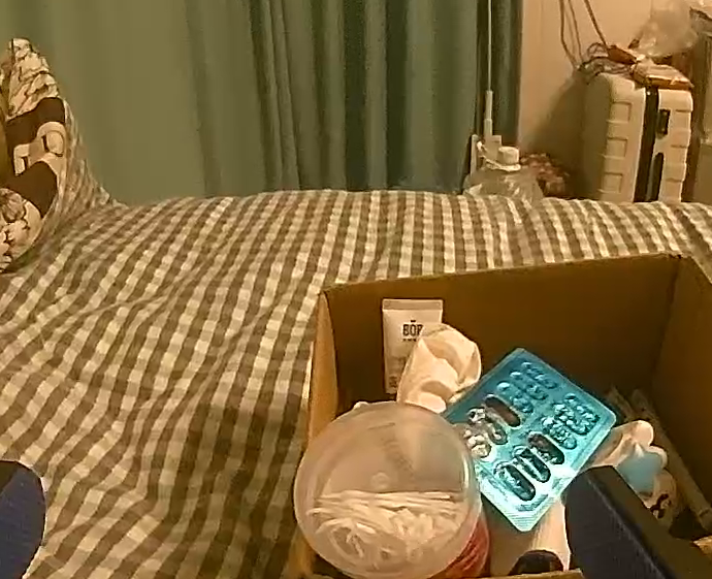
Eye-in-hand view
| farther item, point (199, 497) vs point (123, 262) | point (123, 262) |
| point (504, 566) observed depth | 26.6 cm |
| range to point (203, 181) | 170.8 cm |
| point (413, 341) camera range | 34.7 cm |
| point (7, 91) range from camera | 52.5 cm |
